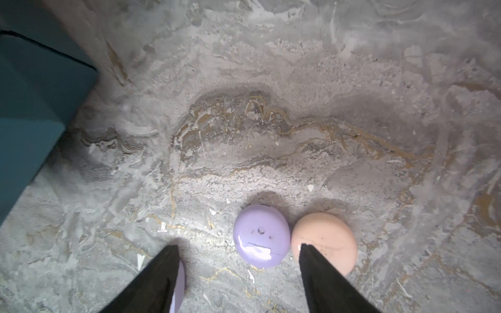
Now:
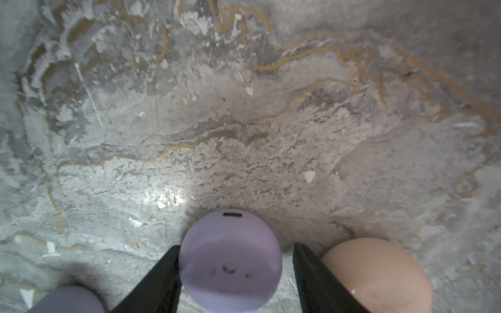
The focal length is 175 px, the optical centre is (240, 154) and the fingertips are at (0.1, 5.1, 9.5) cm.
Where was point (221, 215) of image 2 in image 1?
[258, 204]
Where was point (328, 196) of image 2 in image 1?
[323, 200]
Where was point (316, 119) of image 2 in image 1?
[311, 157]
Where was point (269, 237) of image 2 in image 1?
[284, 221]
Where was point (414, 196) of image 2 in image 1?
[375, 202]
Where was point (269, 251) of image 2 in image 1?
[283, 229]
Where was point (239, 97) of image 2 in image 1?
[272, 146]
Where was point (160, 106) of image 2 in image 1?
[234, 149]
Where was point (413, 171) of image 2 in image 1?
[371, 186]
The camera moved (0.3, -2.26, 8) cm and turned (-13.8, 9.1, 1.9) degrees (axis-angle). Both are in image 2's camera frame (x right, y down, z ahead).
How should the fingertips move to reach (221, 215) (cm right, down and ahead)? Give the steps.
In image 1: (258, 204)
Lens distortion: small
Without the rotation = (258, 204) rotated by (13.8, -9.1, -1.9) degrees = (231, 160)
Shift in y = 160 - 215 = -55 px
Pixels from centre = 160 - 154 = 6 px
Depth = (focal length · move down - pixels from centre · move ahead) / shift = (175 · (-2.26) - 6 · 8) / (-55) = (-395.5 - 48) / (-55) = -443.5 / (-55) = 8.1 cm
Right of the camera ≈ -0.9 cm
Down from the camera ≈ 2.6 cm
From the fingertips = (right, down, depth) - fingertips = (-0.9, 2.6, 8.1) - (0.1, 5.1, 9.5) = (-1.0, -2.5, -1.4) cm
Between the fingers? no
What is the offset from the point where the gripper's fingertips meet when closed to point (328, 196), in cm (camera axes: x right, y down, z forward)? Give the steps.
In image 1: (323, 200)
Lens distortion: small
Without the rotation = (323, 200) rotated by (13.8, -9.1, -1.9) degrees = (290, 153)
Shift in y = 153 - 196 = -43 px
Pixels from centre = 153 - 154 = -1 px
Depth = (focal length · move down - pixels from centre · move ahead) / shift = (175 · (-2.26) - (-1) · 8) / (-43) = (-395.5 - (-8)) / (-43) = -387.5 / (-43) = 9.0 cm
Right of the camera ≈ 4.6 cm
Down from the camera ≈ 2.0 cm
From the fingertips = (right, down, depth) - fingertips = (4.6, 2.0, 9.0) - (0.1, 5.1, 9.5) = (4.5, -3.1, -0.5) cm
Between the fingers? no
